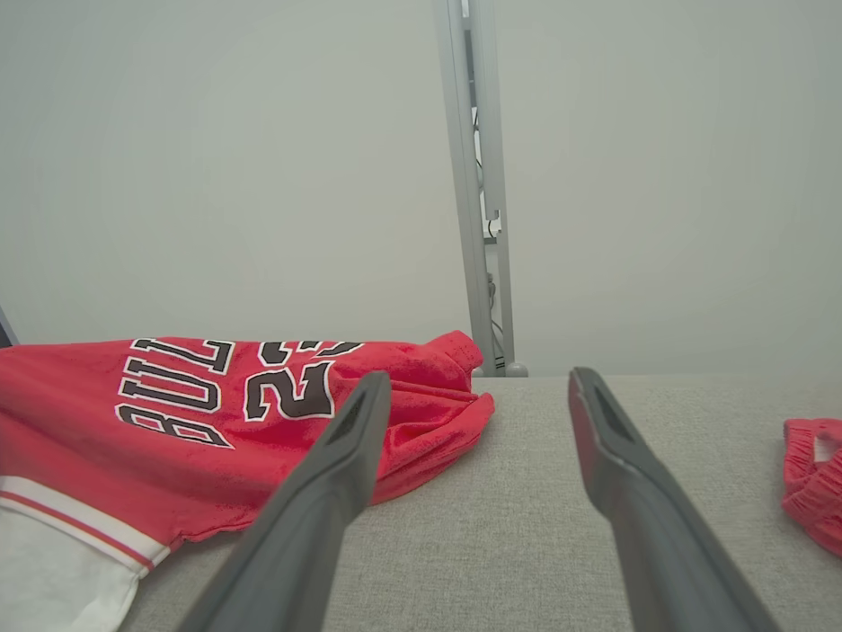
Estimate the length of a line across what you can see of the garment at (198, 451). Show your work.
True size ≈ 13.6 cm
Edges: (192, 338), (204, 538)
Size in the image = sqrt((204 - 192)^2 + (538 - 338)^2) = 200 px
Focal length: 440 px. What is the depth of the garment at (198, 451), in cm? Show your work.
Depth = focal length * true size / size in the image = 440 * 13.6 / 200 = 29.9 cm
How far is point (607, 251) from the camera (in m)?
0.663
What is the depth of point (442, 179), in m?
0.652
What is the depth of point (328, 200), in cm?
68.5
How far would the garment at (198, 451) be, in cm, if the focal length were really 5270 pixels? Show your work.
Depth = focal length * true size / size in the image = 5270 * 13.6 / 200 = 358.4 cm
